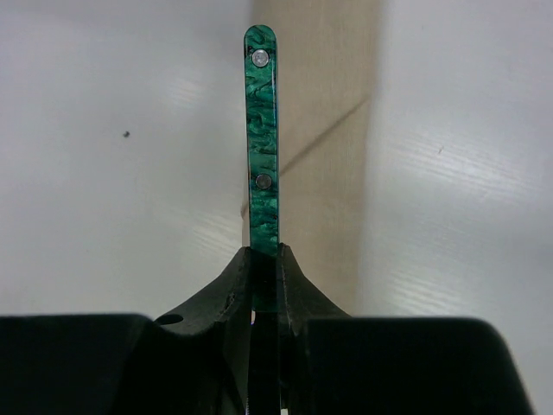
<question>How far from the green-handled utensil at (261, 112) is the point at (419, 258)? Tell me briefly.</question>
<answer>I'd say 17.6 cm.</answer>
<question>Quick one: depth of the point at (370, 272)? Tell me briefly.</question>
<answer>25.7 cm or so.</answer>
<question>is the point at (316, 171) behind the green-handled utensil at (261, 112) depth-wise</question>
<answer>yes</answer>
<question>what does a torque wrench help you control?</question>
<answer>how tightly a bolt is turned</answer>
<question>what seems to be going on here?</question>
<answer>a gripper is holding a thin green-handled item</answer>
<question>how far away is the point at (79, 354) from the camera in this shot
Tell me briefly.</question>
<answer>Somewhere near 3.2 cm.</answer>
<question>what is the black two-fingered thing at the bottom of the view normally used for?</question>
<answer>gripping and holding things</answer>
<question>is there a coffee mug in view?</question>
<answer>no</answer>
